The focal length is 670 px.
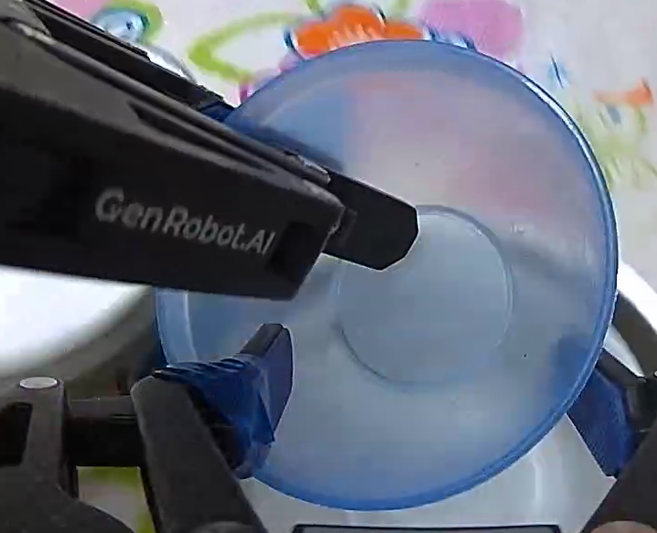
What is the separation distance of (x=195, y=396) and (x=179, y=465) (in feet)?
0.073

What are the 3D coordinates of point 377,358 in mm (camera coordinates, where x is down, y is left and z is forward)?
(20, -10, 149)

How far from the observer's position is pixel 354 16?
0.360 metres

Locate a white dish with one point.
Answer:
[1,324]

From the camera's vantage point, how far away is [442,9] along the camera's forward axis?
0.356 metres

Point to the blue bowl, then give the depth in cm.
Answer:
(431, 218), 14.5 cm

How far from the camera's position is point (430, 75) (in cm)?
13.5

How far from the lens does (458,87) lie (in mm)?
133

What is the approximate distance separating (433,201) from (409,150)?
0.012 meters

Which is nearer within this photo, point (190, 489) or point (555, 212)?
point (190, 489)

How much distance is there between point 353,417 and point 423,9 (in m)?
0.279

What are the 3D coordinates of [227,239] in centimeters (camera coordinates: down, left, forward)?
(-0.4, 1.5, 9.8)

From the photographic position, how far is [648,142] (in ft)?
0.950

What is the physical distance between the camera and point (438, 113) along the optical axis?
0.451 feet

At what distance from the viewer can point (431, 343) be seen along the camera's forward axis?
14.5cm

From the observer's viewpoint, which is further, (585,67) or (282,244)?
(585,67)

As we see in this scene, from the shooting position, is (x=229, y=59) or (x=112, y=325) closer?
(x=112, y=325)

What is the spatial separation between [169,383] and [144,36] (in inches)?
12.72

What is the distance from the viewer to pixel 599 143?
292mm
